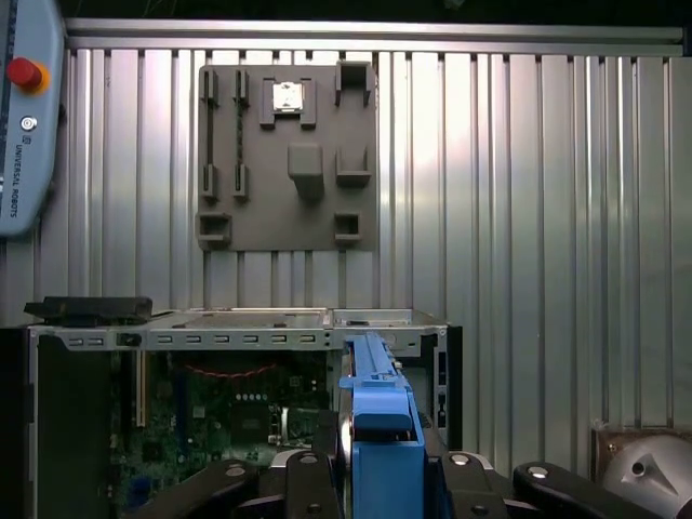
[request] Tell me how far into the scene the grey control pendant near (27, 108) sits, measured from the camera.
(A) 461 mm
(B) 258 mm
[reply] A
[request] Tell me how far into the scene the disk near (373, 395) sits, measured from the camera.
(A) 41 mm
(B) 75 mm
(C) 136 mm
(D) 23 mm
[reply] C
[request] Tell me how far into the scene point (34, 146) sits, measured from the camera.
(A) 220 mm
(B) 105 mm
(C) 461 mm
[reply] C
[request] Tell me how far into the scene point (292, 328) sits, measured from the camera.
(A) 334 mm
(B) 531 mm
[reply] A
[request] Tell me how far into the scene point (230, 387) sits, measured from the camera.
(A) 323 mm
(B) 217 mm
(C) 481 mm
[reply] C
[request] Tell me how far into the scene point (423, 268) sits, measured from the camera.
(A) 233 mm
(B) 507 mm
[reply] B
